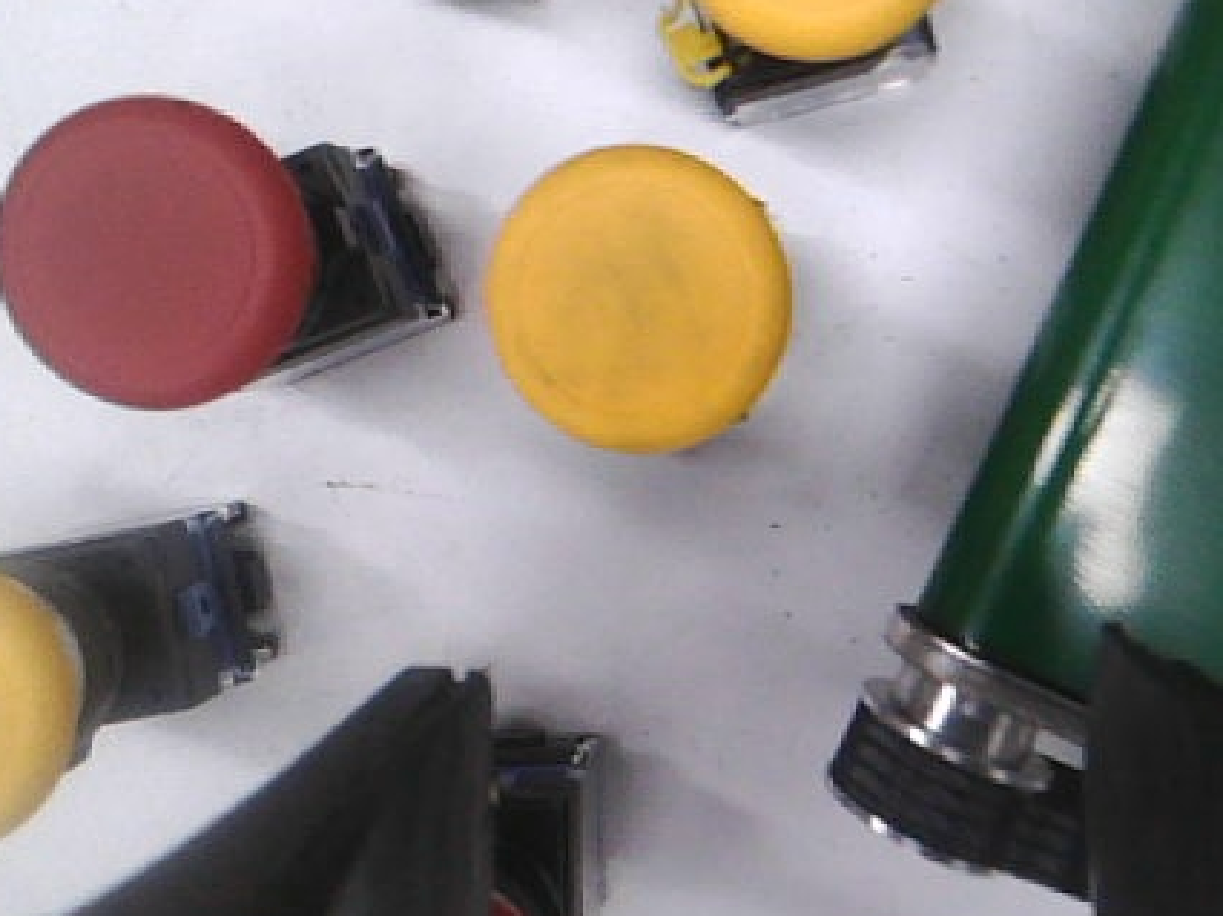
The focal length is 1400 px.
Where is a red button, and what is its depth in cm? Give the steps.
Position in the image: (150, 228)
Edges: (155, 99), (155, 406)
Span in pixels = 406 − 99 = 307 px
Real span ≈ 3.7 cm
Depth = focal length × real span ÷ span in pixels = 1400 × 3.7 ÷ 307 = 16.9 cm
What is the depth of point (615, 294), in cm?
17.2
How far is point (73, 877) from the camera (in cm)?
25.3
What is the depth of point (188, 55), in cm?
24.5
